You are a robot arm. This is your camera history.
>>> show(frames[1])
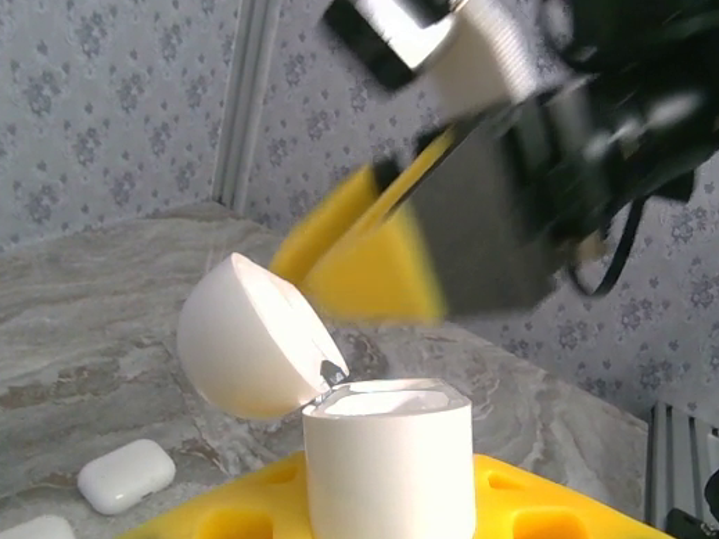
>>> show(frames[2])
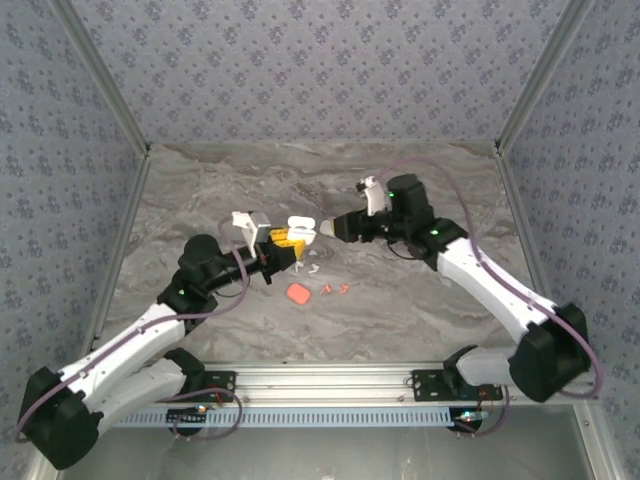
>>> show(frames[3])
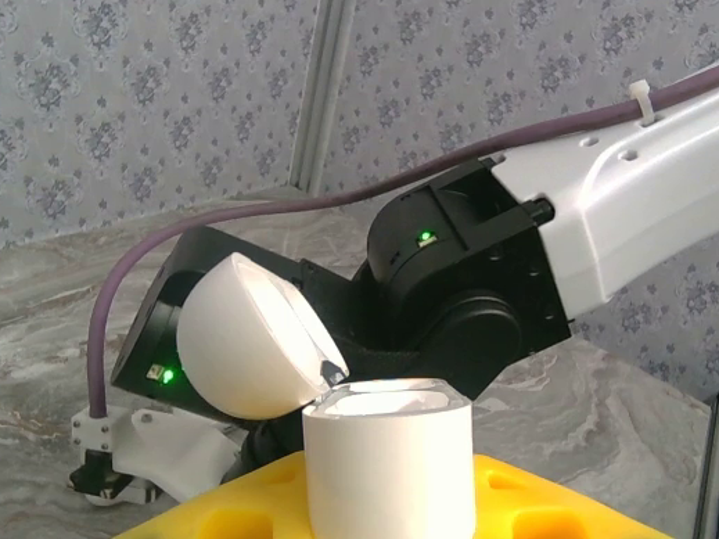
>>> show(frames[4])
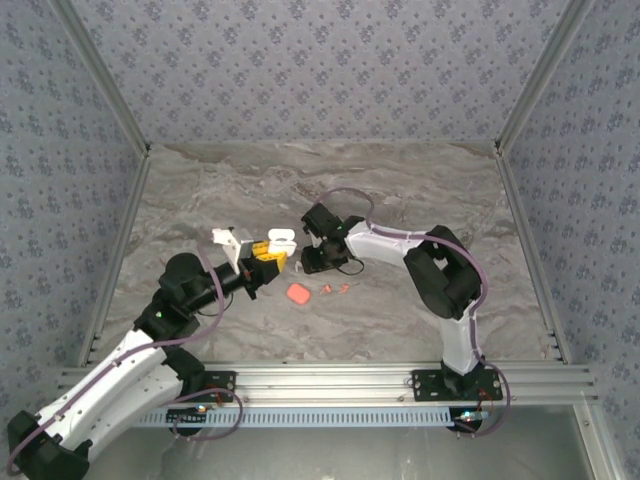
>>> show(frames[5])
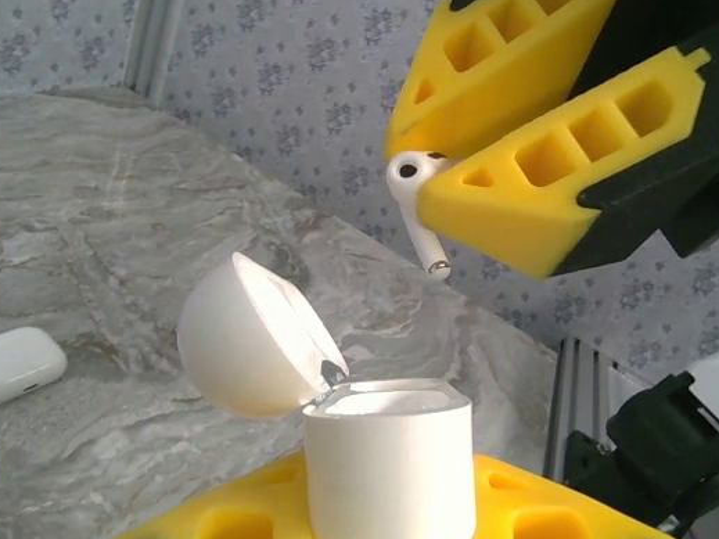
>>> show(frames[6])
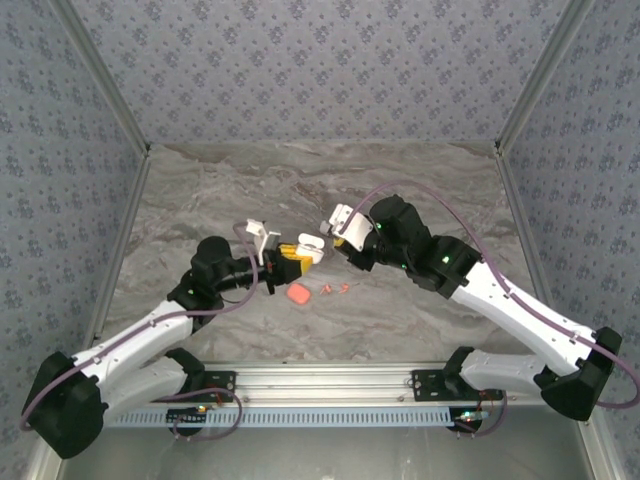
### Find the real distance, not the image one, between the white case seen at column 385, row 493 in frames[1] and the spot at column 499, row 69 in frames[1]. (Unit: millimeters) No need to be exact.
Roughly 174mm.

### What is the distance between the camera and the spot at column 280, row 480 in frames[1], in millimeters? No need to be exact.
78mm from the camera.

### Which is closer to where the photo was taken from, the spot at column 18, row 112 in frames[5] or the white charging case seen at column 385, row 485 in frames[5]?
the white charging case seen at column 385, row 485 in frames[5]

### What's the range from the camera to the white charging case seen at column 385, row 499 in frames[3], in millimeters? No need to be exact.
About 59mm.

